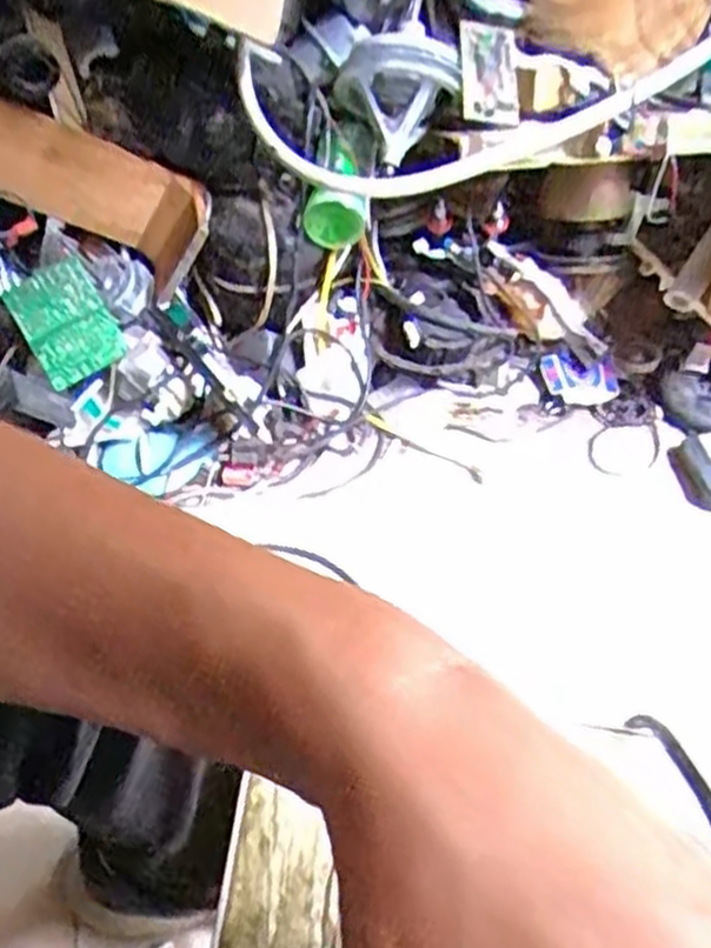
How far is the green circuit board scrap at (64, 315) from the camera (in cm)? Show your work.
Opposite edges: (33, 271), (96, 373)
Physical size: about 13.2 cm
Apparent size = sqrt((96 - 33)^2 + (373 - 271)^2) = 120 px
Focal length: about 910 px
Distance = focal length * physical size / apparent size = 910 * 13.2 / 120 = 100.1 cm
